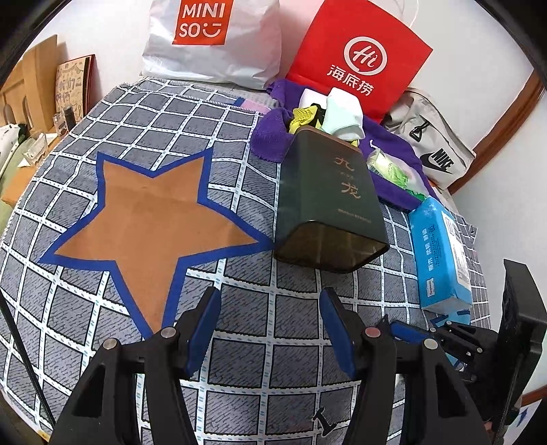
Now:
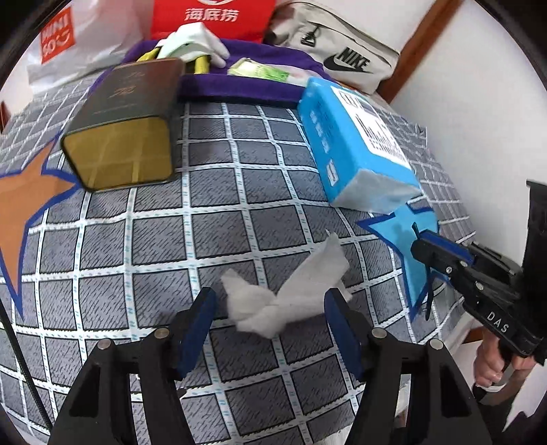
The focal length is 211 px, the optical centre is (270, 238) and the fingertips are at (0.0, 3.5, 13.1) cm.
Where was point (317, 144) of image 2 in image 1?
[422, 258]
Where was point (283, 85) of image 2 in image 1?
[408, 195]
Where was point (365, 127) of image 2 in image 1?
[457, 258]
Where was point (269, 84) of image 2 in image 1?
[400, 193]
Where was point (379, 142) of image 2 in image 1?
[461, 271]
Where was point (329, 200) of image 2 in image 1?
[420, 304]
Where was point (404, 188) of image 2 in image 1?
[465, 305]
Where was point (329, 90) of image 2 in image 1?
[441, 216]
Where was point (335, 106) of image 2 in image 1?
[444, 236]
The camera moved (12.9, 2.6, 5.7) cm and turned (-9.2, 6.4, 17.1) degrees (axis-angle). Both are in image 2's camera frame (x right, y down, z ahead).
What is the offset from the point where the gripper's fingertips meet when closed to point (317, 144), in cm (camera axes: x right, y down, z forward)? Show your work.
Same point in image 1: (422, 258)
Lens distortion: too large to triangulate
Depth by eye ≈ 19.5 cm
Right of the camera ≈ 4.8 cm
Down from the camera ≈ -9.5 cm
Offset = (right, down, depth) - fingertips = (4.8, -9.5, 19.5) - (0.0, 3.5, 13.1) = (4.8, -13.0, 6.4) cm
Between the fingers? no
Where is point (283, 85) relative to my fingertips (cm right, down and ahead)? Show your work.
Same point in image 1: (408, 195)
Lens distortion: too large to triangulate
Depth by eye ≈ 20.3 cm
Right of the camera ≈ 1.6 cm
Down from the camera ≈ -18.3 cm
Offset = (right, down, depth) - fingertips = (1.6, -18.3, 20.3) - (0.0, 3.5, 13.1) = (1.6, -21.8, 7.2) cm
Between the fingers? no
